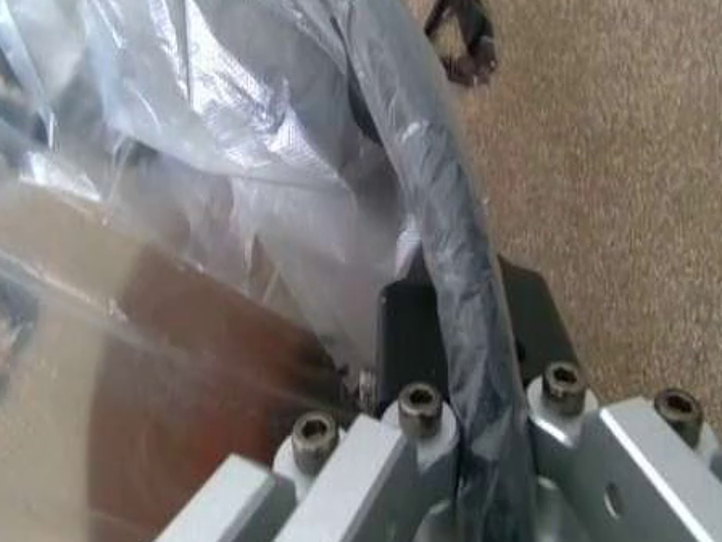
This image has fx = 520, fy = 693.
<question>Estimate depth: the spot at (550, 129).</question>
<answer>341 mm</answer>
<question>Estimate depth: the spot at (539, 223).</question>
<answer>338 mm</answer>
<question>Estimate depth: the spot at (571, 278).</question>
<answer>322 mm</answer>
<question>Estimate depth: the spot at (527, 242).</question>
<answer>340 mm</answer>
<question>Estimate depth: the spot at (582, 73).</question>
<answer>333 mm</answer>
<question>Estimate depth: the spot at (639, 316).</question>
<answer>299 mm</answer>
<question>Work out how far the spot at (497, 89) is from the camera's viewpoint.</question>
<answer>364 mm</answer>
